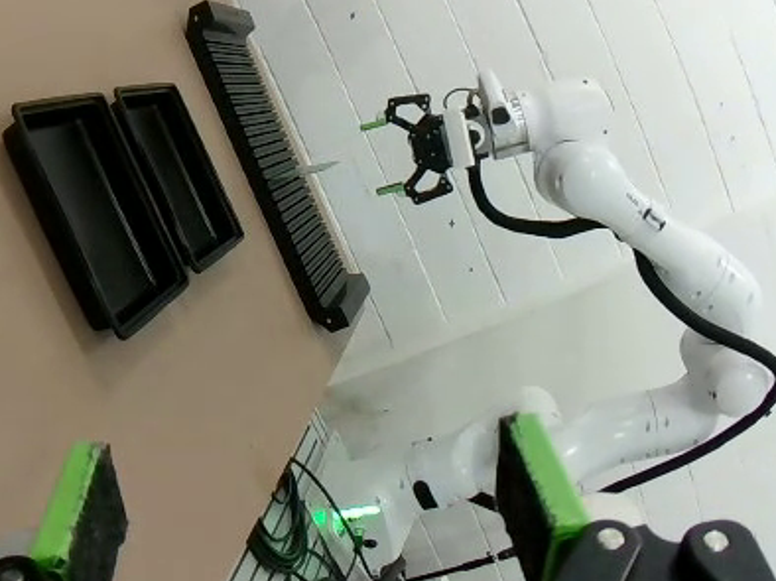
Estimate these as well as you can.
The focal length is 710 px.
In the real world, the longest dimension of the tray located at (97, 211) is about 18.9 centimetres.
